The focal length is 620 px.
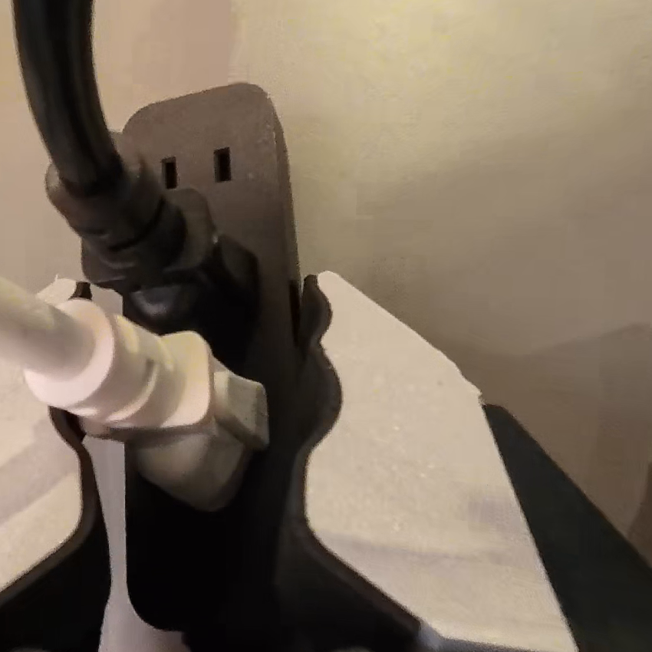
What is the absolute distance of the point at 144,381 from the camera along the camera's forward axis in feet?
0.27

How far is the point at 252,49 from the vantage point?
0.582 feet

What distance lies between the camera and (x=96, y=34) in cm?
18.3

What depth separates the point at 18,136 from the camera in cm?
17.3

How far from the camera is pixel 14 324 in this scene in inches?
2.50

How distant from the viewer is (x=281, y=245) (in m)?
0.14

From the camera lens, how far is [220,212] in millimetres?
137

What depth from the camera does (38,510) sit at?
0.224 ft
